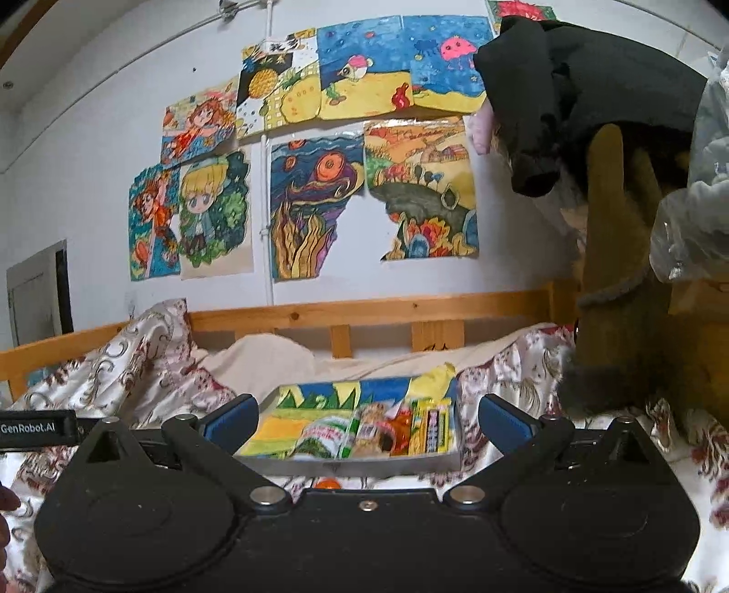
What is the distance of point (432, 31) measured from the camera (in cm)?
71.0

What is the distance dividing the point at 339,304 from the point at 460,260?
1.012 feet

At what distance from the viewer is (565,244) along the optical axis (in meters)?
0.738

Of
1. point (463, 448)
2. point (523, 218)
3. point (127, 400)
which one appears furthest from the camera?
point (523, 218)

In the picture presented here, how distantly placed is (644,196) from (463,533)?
1.446 ft

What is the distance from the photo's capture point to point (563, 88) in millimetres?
347

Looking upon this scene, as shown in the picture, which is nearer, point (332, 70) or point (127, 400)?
point (127, 400)

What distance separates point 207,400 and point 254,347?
18.5cm

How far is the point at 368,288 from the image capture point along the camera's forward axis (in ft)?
2.743

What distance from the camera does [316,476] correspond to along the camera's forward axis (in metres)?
0.424

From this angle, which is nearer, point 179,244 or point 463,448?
point 463,448

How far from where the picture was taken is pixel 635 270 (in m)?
0.290

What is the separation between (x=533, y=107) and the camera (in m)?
0.367

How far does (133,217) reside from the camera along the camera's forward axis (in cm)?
92.7

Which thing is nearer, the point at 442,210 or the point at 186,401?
the point at 186,401

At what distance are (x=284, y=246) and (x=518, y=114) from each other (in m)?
0.644

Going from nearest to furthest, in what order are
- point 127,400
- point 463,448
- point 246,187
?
point 463,448
point 127,400
point 246,187

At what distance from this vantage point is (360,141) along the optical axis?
791 mm

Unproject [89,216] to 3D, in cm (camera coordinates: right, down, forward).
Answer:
(-110.2, -38.8, 96.7)

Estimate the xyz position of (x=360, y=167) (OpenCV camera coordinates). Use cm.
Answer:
(-2.2, -37.1, 80.0)

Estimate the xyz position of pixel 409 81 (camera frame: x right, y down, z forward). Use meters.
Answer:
(0.108, -0.612, 0.738)

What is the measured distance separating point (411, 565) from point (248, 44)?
1.246 m

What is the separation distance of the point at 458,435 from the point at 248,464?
302 millimetres
